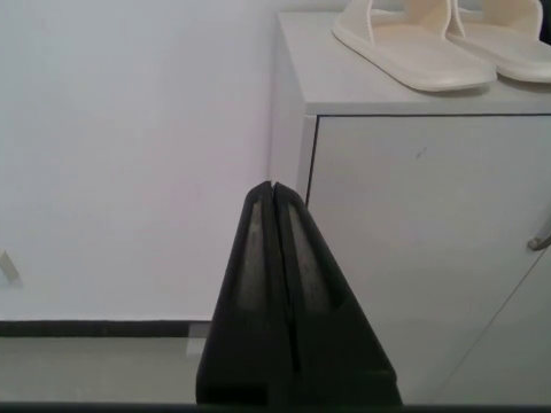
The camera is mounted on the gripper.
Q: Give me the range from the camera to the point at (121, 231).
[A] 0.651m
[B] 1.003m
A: A
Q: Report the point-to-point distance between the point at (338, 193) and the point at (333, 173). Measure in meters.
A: 0.020m
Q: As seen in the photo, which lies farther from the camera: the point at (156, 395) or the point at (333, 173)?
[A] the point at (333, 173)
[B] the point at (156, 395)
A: B
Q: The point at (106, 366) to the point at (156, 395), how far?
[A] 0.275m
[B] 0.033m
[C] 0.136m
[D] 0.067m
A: C
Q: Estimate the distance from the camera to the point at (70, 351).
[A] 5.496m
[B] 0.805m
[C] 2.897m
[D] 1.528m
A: B
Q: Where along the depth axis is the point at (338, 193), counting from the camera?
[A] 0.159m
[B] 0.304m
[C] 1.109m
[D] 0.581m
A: B
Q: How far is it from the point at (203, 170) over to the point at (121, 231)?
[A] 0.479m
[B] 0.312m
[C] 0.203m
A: C
